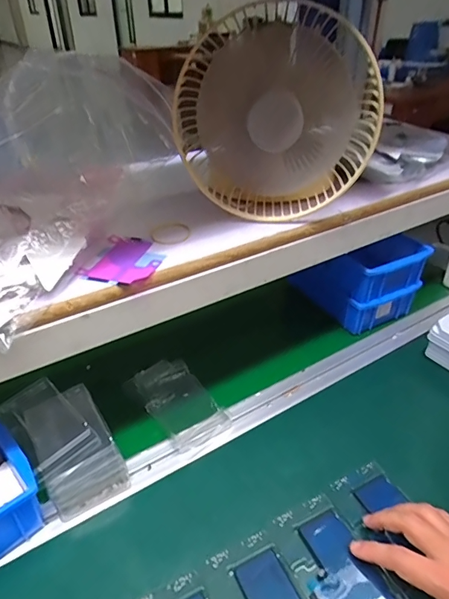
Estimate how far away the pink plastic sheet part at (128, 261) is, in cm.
40.9
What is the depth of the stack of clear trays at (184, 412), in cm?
54.7
